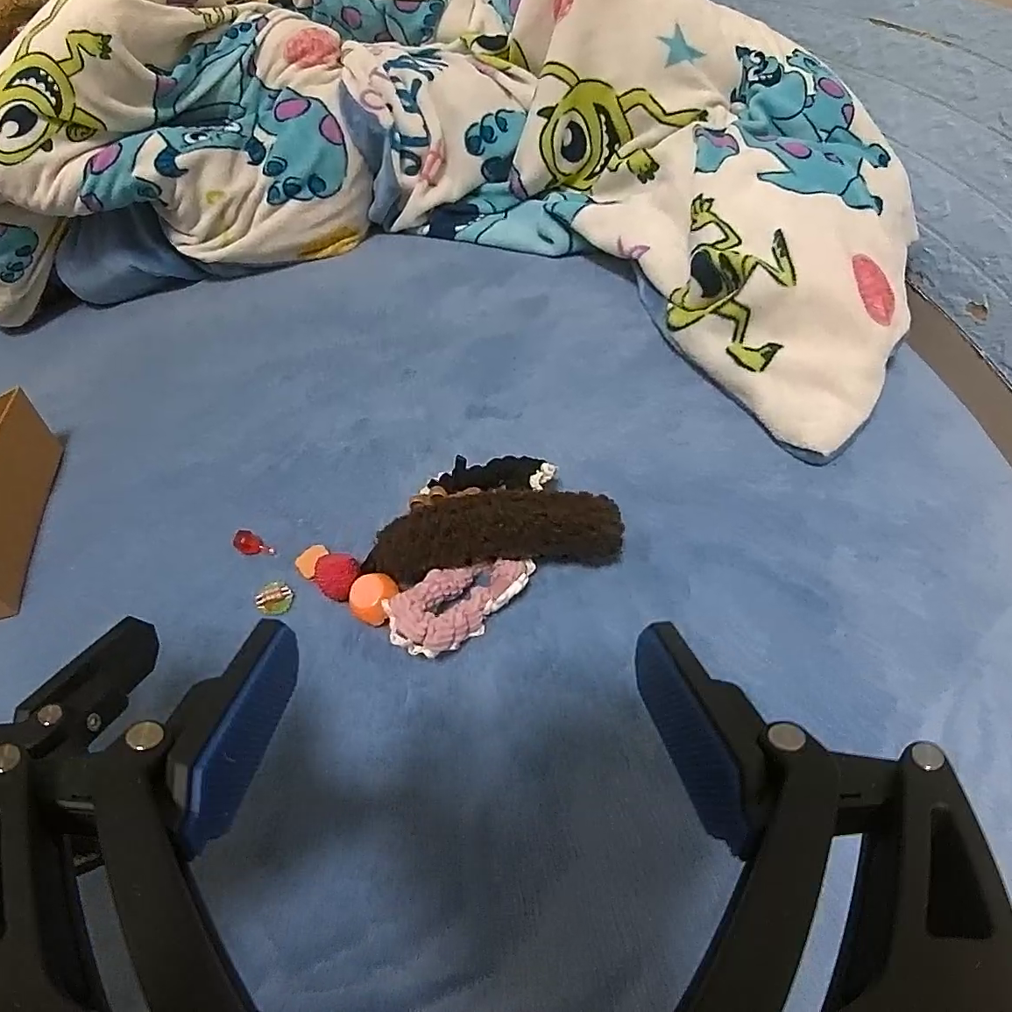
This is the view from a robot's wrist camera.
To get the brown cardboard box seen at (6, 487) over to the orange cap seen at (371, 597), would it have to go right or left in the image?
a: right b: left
a
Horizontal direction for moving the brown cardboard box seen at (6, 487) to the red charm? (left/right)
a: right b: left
a
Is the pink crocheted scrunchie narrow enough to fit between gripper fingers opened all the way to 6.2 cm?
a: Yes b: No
a
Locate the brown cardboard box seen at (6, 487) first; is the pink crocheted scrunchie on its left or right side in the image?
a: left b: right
b
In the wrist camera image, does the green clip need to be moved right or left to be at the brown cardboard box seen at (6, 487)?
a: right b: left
b
